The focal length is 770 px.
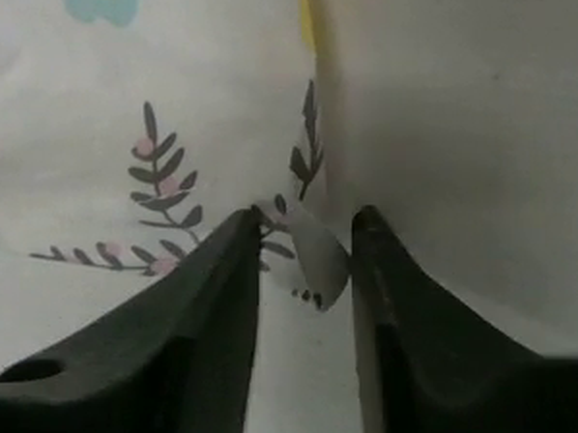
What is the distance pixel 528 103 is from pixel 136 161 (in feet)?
0.285

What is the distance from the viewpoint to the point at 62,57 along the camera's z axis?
0.169m

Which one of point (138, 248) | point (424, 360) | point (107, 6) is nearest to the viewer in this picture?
point (424, 360)

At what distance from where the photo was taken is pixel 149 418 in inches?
2.79

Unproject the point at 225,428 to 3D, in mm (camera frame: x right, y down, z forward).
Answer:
(-9, 30, 114)

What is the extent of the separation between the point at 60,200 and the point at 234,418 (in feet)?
0.271

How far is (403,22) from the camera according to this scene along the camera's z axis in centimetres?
12.5

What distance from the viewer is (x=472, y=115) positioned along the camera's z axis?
0.126 meters

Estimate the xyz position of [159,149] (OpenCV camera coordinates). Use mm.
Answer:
(-28, -15, 165)

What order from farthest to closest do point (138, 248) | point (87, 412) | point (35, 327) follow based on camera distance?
point (35, 327) → point (138, 248) → point (87, 412)

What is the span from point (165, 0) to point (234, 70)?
20 millimetres

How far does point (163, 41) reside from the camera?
5.98 inches

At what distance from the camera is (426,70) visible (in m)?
0.127

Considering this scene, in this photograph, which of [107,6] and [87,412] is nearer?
[87,412]

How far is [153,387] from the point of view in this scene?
0.073 metres

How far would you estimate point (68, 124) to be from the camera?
17.5 cm

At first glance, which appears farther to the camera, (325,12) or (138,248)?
(138,248)

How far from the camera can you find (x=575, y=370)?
3.4cm

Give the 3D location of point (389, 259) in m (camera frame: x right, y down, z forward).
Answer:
(0.015, 0.006, 0.114)

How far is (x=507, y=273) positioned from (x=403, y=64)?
0.140ft

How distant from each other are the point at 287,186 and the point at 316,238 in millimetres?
12
